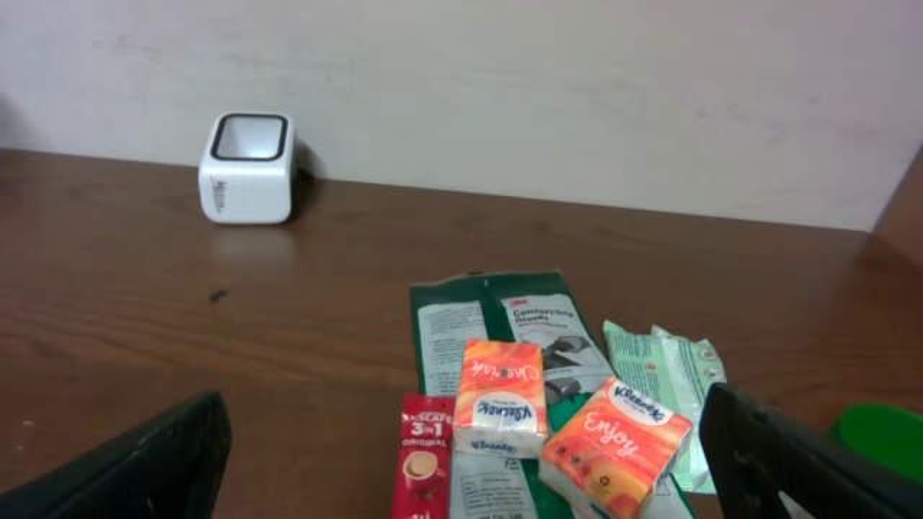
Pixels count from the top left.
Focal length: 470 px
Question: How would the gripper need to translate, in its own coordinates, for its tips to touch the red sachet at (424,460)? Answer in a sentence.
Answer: Along the gripper's own axes, the red sachet at (424,460) is offset from the fingertips by 0.7 inches to the left, 5.3 inches down and 4.5 inches forward.

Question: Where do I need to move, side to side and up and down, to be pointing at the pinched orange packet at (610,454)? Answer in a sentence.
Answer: In the plane normal to the approach direction, the tool must move to align with the pinched orange packet at (610,454) by 3.1 inches to the right and 4.7 inches down.

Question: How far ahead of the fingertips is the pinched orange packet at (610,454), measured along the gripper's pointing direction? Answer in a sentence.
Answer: The remaining forward travel before the fingers are even with the pinched orange packet at (610,454) is 4.1 inches.

